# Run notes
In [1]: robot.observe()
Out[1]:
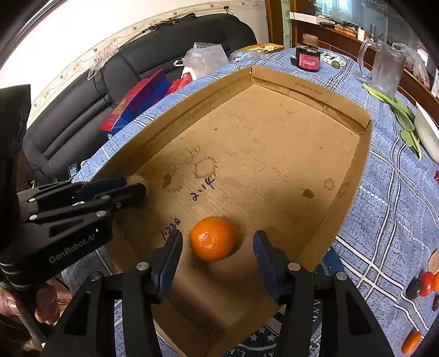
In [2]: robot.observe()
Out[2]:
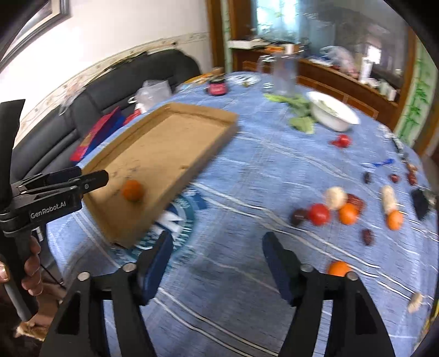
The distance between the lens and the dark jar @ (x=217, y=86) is 43.9 centimetres.
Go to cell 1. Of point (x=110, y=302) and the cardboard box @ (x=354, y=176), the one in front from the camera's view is point (x=110, y=302).
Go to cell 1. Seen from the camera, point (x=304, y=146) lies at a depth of 16.6 centimetres.
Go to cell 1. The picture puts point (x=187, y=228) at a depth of 14.4 centimetres.
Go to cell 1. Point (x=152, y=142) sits 19.0 centimetres from the camera.
